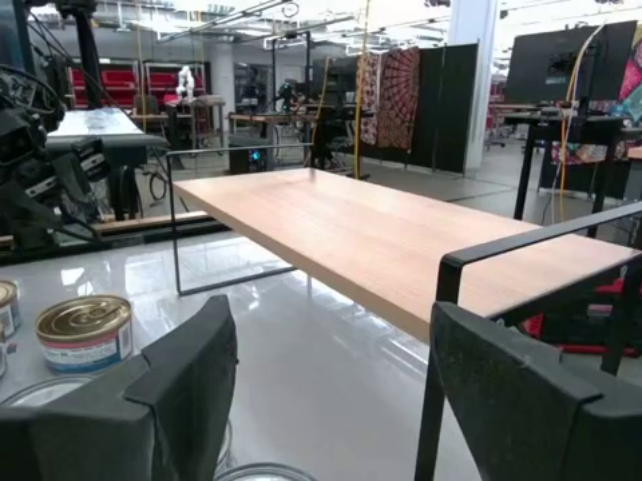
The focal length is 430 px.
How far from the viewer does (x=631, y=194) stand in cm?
278.9

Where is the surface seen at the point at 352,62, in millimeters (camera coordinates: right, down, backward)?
(287, -1664, -4032)

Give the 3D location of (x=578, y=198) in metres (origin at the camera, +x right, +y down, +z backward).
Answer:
(1.890, -0.310, -3.258)

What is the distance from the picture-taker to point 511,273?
25.8 cm

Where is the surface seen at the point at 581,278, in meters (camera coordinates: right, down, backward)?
(0.149, 0.022, -0.255)

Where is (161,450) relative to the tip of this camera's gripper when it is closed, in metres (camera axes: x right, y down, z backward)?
(-0.029, 0.014, 0.045)

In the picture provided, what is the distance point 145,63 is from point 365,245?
155.82 inches

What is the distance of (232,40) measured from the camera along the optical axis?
12.831 feet

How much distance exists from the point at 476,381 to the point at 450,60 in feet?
15.374

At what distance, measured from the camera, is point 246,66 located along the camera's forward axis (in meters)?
4.026

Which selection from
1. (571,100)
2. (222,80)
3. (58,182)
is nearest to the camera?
(58,182)

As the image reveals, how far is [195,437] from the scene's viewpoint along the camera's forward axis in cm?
7.6

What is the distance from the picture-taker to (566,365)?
0.234ft

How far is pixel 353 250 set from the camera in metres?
0.290

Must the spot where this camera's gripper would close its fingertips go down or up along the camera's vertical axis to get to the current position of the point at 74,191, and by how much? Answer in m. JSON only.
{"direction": "up", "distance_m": 0.078}

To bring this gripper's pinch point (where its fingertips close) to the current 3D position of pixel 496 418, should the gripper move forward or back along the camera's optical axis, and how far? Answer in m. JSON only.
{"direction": "back", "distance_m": 0.029}

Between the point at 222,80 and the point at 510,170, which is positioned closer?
the point at 222,80

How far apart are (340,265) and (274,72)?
13.681ft

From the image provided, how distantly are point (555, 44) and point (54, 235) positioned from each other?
3.270 meters

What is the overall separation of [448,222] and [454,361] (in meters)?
0.275

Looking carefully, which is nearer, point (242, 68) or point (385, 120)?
point (242, 68)

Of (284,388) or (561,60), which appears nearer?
(284,388)

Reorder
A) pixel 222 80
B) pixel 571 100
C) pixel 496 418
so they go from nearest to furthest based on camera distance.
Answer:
pixel 496 418 < pixel 571 100 < pixel 222 80

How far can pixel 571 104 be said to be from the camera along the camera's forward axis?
283.9 centimetres

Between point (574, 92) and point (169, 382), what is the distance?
332.0 cm

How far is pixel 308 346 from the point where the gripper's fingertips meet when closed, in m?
0.342

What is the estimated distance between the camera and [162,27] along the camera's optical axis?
3.610 meters
